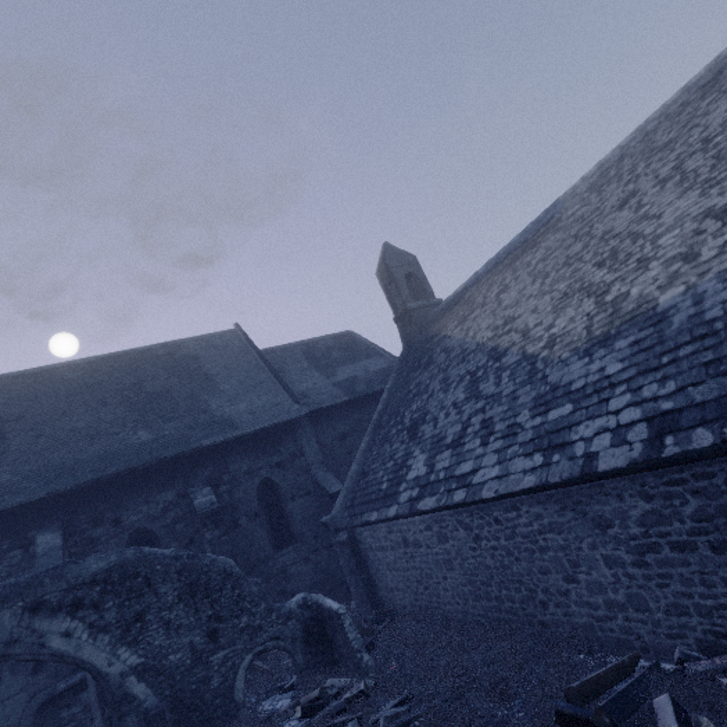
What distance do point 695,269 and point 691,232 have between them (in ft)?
2.98

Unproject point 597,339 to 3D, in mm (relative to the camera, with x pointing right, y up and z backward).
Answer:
(4138, 434, -7869)

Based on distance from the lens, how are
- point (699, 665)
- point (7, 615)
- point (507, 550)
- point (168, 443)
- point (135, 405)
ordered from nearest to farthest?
point (699, 665), point (507, 550), point (7, 615), point (168, 443), point (135, 405)

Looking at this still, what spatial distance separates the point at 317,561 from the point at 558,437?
11.6m

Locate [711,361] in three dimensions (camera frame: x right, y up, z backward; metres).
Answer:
(4.39, 0.03, -5.62)

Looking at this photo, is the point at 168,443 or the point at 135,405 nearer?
the point at 168,443

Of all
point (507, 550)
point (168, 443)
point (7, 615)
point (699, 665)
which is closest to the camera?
point (699, 665)

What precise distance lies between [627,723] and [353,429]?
14390 mm

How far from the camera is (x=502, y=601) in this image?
9040 mm

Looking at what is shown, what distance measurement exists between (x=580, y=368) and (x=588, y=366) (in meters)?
0.19

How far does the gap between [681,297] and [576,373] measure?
78.5 inches

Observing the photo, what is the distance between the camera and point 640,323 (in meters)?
7.10

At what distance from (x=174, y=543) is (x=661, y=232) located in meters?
15.6

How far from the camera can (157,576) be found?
1027 centimetres

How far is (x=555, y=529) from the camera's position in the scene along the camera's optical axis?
24.5ft

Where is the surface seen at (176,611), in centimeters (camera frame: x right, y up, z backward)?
(-422, -559, -1018)

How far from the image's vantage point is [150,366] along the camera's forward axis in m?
19.5

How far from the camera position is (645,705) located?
215 inches

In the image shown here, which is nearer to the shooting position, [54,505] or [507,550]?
[507,550]

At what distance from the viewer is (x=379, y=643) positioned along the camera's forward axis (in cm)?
1110

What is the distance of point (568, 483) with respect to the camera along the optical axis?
22.5ft

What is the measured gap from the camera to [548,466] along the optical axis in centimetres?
730

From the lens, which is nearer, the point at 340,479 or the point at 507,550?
the point at 507,550
